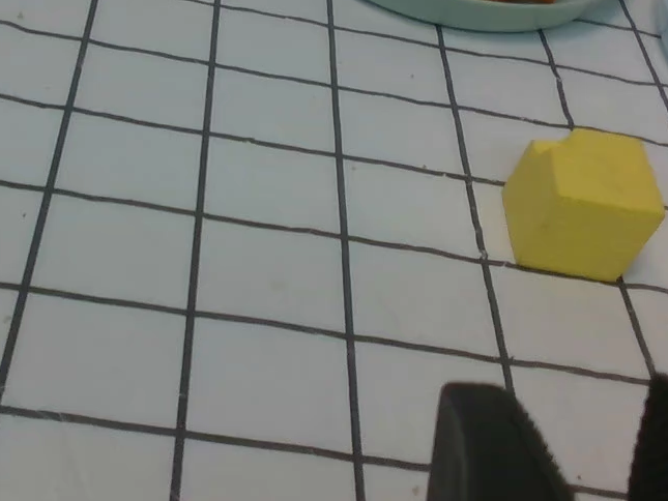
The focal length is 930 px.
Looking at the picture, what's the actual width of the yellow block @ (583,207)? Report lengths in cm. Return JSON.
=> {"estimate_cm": 5.3}
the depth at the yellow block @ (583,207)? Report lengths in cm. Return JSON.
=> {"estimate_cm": 28.9}
